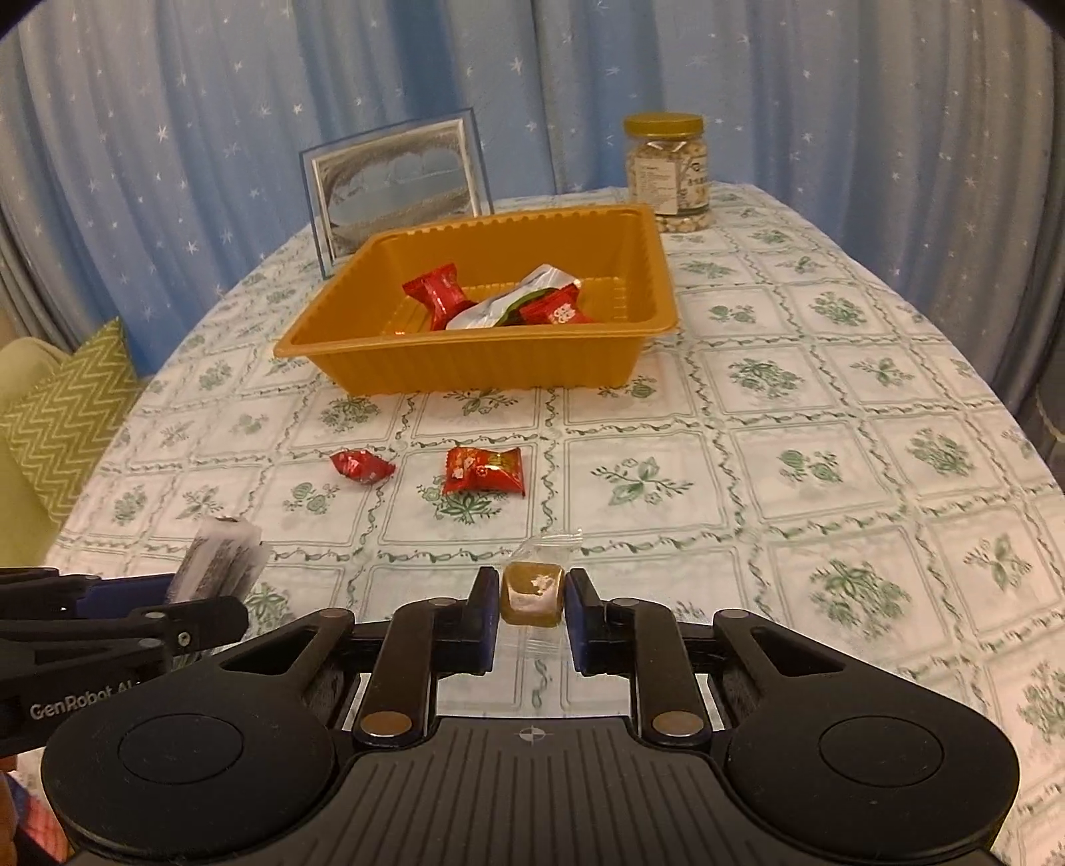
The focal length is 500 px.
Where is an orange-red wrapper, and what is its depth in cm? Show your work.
Pixel: (471, 467)
Edges: (446, 470), (523, 471)
Apparent span = √((523 − 446)² + (471 − 470)²) = 77 px
Physical span ≈ 4.4 cm
Depth = focal length × physical span ÷ apparent span = 500 × 4.4 ÷ 77 = 28.6 cm
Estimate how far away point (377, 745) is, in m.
0.05
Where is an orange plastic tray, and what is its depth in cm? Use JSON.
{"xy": [364, 359], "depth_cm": 31.8}
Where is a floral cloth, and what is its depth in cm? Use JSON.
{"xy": [800, 458], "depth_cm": 25.7}
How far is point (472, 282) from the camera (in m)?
0.45
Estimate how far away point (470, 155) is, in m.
0.50
